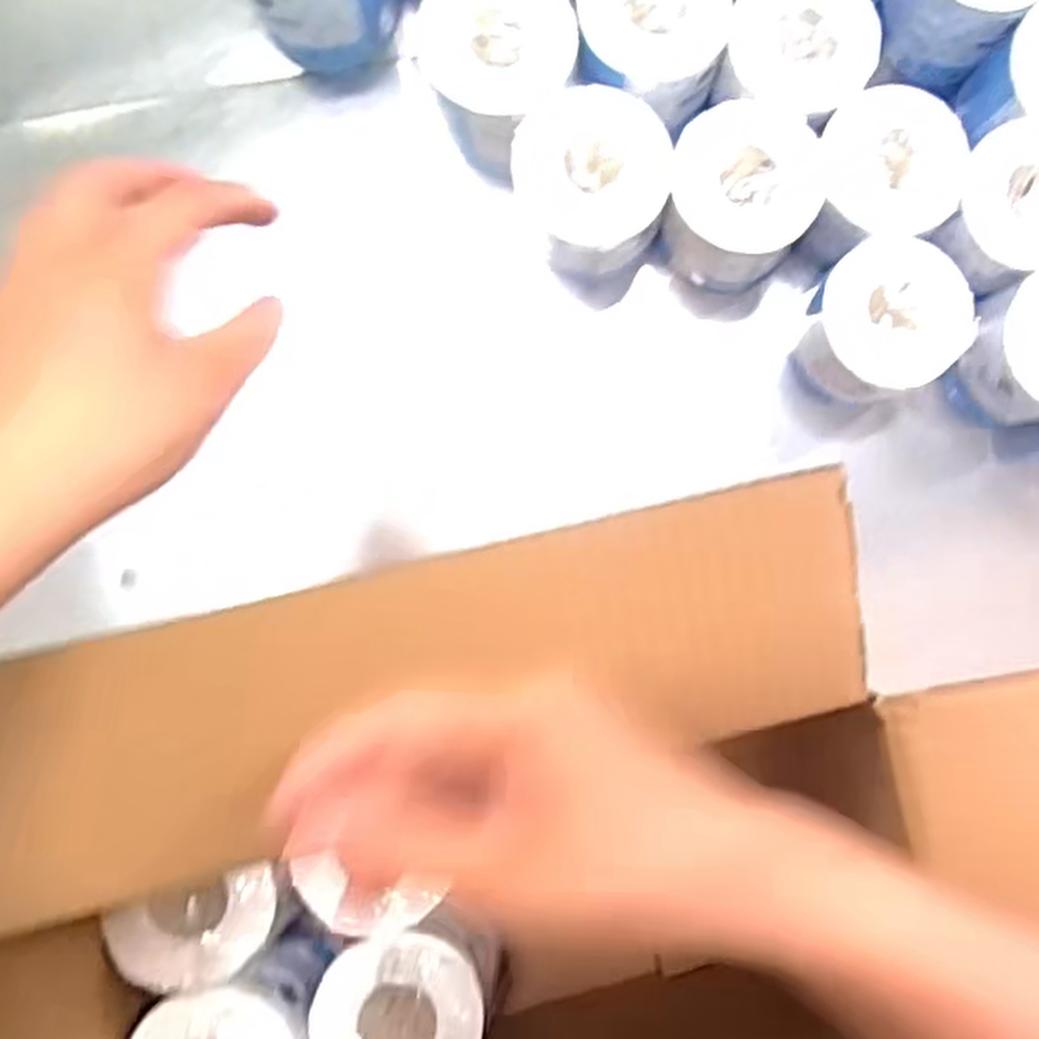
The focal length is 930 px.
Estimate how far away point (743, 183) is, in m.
0.59
